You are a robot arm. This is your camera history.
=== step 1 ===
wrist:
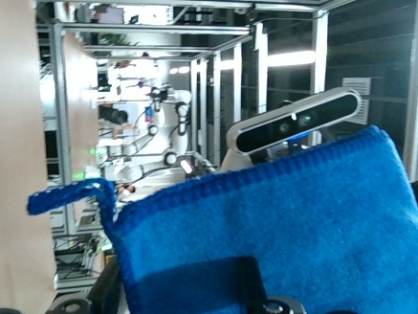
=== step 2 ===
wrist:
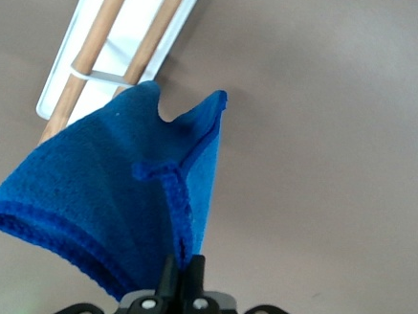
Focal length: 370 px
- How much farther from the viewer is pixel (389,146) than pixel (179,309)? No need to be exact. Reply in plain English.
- 411mm behind.
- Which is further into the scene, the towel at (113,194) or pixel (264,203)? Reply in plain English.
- Pixel (264,203), it's more distant.
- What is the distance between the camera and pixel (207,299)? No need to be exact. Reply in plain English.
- The camera is 122mm from pixel (207,299).
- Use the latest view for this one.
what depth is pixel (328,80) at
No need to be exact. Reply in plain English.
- Estimated at 474mm.
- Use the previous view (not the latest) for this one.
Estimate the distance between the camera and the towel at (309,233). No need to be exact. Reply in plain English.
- Approximately 146mm.
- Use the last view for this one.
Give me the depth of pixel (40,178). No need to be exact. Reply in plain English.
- 162mm from the camera.
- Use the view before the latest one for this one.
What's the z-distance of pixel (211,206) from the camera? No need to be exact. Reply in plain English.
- It's about 140mm away.
